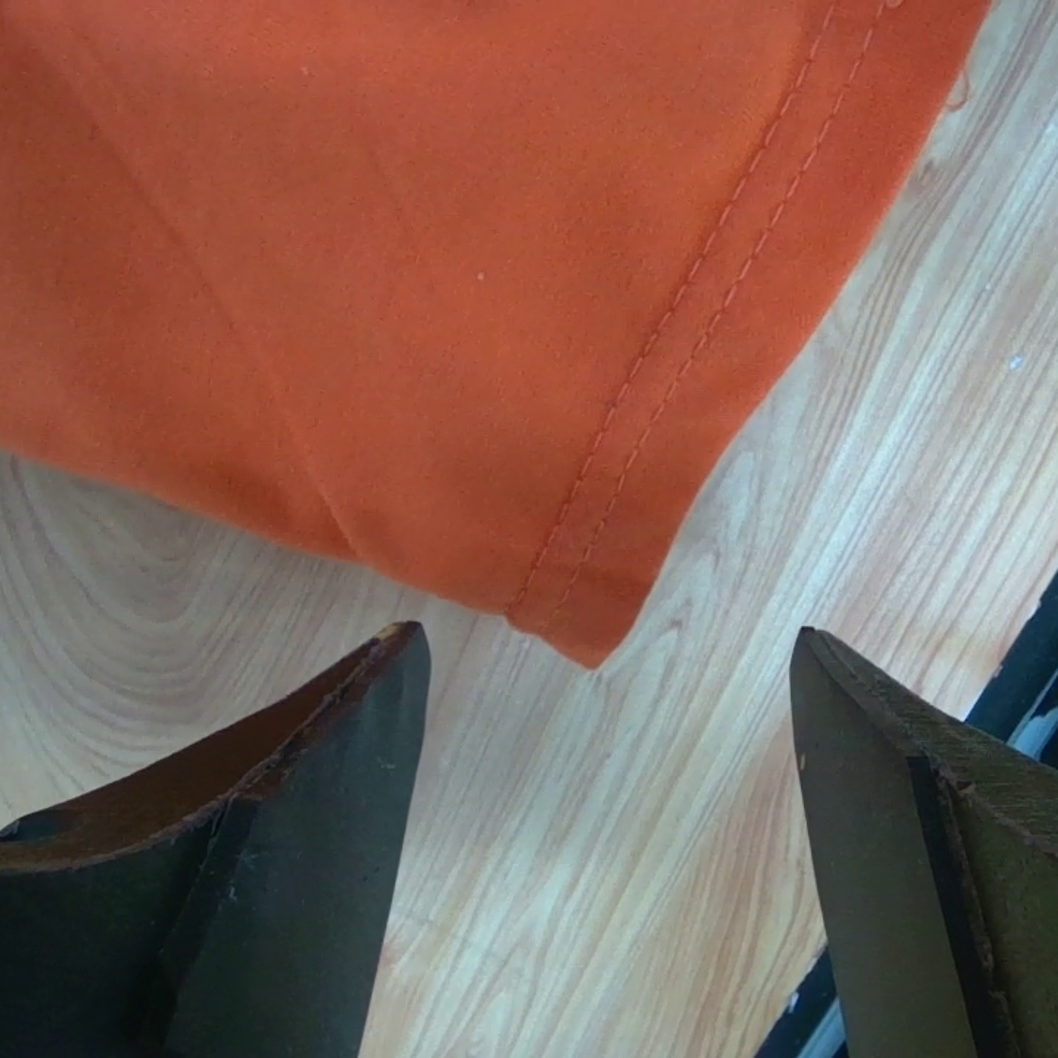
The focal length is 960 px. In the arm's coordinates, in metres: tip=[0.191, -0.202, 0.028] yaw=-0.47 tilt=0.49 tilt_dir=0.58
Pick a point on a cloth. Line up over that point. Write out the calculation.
Cloth: at (369, 269)
Where the gripper would land: (579, 595)
Error right in the picture: about -0.030 m
Error up in the picture: about 0.057 m
Picture right, in the arm's axes = (cos(yaw), sin(yaw)) = (cos(-0.47), sin(-0.47)) = (0.892, -0.453)
Picture up, in the arm's axes = (-sin(yaw), cos(yaw)) = (0.453, 0.892)
Move = error right * picture right + error up * picture up = -0.030 * (0.892, -0.453) + 0.057 * (0.453, 0.892) = (-0.001, 0.064) m
Goal = tip + move = (0.191, -0.202) + (-0.001, 0.064) = (0.190, -0.138) m
Distance to move = sqrt((-0.001)^2 + 0.064^2) = 0.064 m
Lined up to begin with (within 0.02 m)? 0.064 >= 0.02, so no
